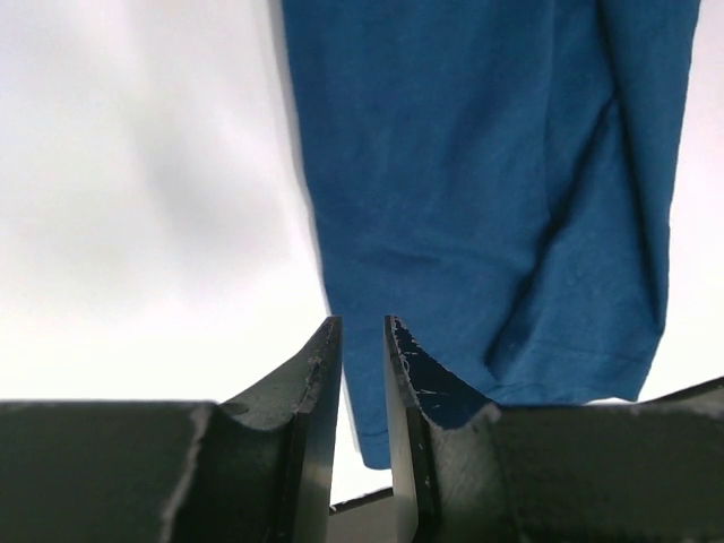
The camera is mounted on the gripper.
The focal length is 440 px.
> In terms of distance from the camera, does the spot at (639, 115) exceed the spot at (29, 195)?
[A] No [B] Yes
[B] Yes
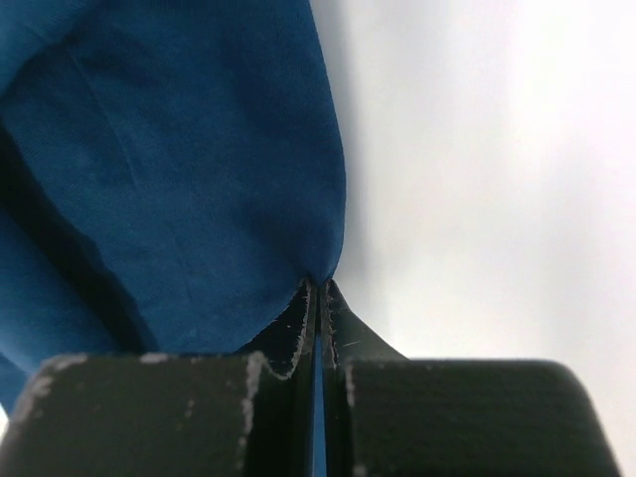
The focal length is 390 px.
> In terms of distance from the camera, does the spot at (100, 104) exceed the spot at (121, 331)?
[A] No [B] Yes
[A] No
